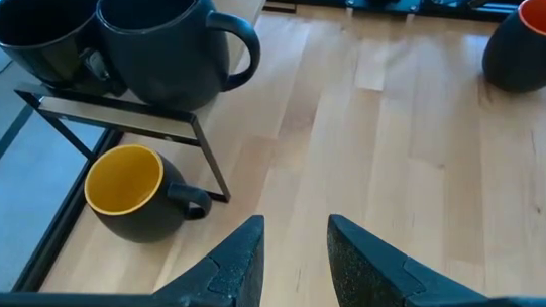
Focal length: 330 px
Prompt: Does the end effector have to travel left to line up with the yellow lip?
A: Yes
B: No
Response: A

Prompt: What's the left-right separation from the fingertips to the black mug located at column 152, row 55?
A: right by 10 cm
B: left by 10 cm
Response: B

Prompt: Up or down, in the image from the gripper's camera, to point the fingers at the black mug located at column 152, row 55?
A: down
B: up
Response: B

